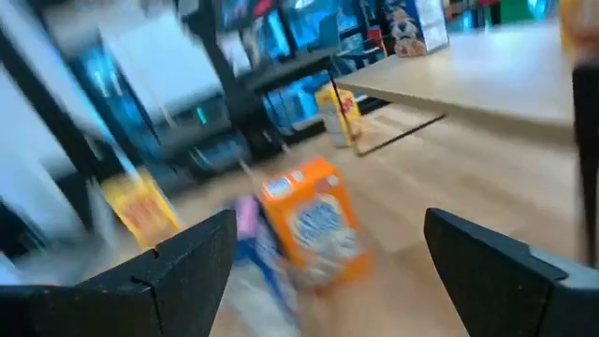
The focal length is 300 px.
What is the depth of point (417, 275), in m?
0.290
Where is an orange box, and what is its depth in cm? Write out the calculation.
Location: (304, 199)
Opposite edges: (282, 242), (351, 209)
Size in pixels = sqrt((351 - 282)**2 + (242 - 209)**2) = 76 px
True size ~ 7.3 cm
Distance = focal length * true size / size in pixels = 300 * 7.3 / 76 = 28.8 cm
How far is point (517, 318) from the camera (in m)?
0.066
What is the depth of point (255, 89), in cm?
109.1
